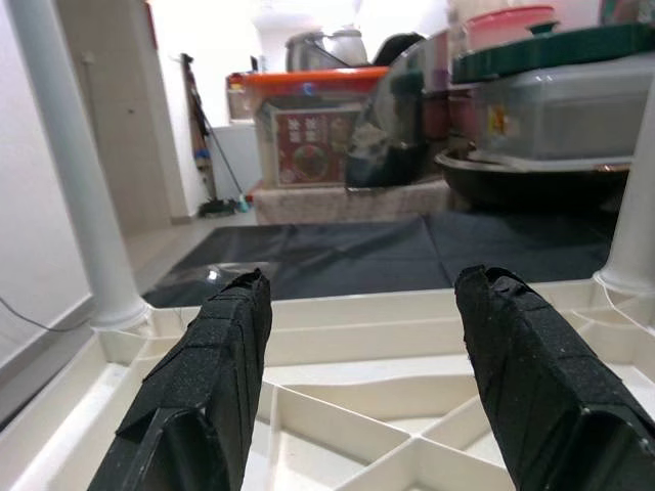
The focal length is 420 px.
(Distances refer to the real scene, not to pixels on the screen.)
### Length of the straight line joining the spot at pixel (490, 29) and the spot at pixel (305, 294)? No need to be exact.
82 cm

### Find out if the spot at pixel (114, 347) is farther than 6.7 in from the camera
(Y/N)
Y

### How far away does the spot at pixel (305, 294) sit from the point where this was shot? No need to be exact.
47 cm

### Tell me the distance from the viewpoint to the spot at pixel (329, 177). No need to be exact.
107 cm

